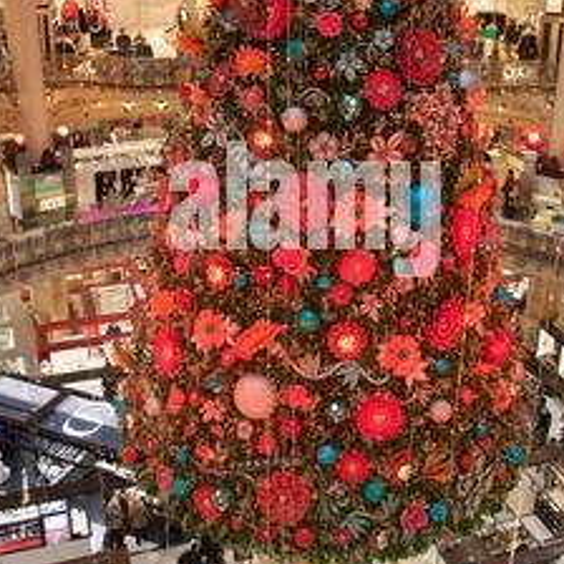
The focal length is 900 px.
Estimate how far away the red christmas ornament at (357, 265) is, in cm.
584.8
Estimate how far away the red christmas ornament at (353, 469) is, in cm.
622.7
